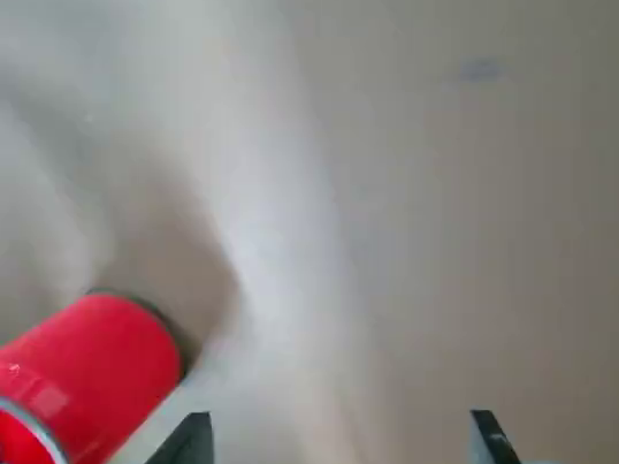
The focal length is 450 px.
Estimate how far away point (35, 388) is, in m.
0.446
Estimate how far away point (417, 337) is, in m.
0.553
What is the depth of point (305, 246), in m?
0.532
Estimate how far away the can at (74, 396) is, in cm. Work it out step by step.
Real size ≈ 16.9 cm
Endpoints: (13, 341), (124, 441)
Size in the image = √((124 − 13)² + (441 − 341)²) = 149 px
Depth = focal length × real size / size in the image = 450 × 16.9 / 149 = 51.0 cm
